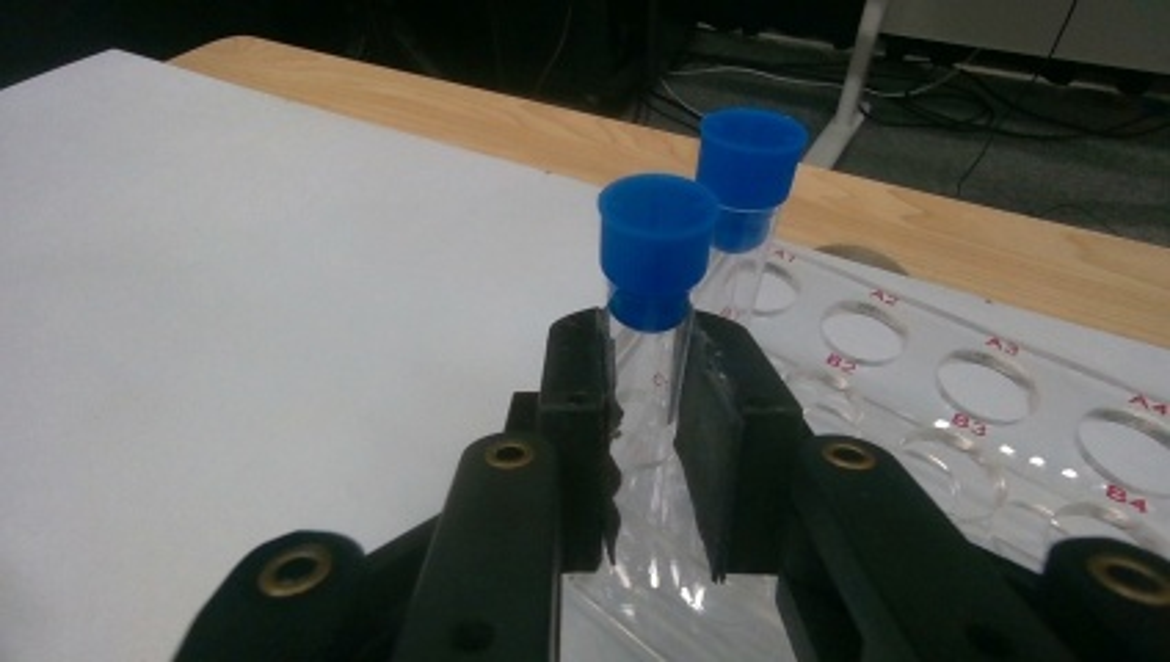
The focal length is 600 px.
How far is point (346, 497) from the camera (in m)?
0.18
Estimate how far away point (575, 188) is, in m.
0.29
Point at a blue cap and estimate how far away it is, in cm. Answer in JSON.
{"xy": [660, 211], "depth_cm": 6.7}
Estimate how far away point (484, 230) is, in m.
0.27
